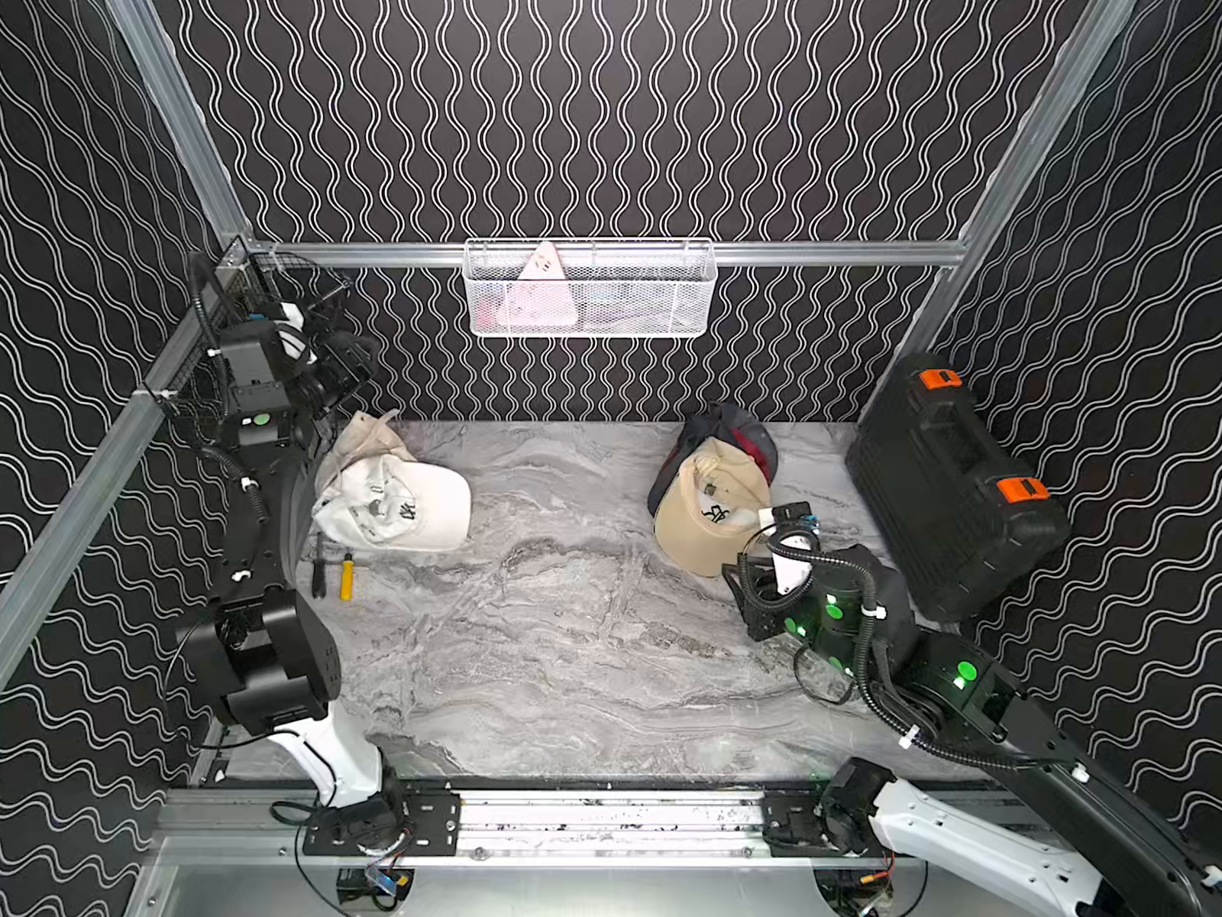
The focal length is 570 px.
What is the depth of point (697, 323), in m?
0.928
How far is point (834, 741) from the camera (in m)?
0.830
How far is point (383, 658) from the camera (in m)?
0.912
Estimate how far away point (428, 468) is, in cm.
105.0
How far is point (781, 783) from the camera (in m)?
0.809
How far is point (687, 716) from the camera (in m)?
0.857
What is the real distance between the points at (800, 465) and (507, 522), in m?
0.607
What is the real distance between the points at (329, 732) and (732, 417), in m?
0.937
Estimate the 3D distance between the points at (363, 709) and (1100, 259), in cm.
116.9
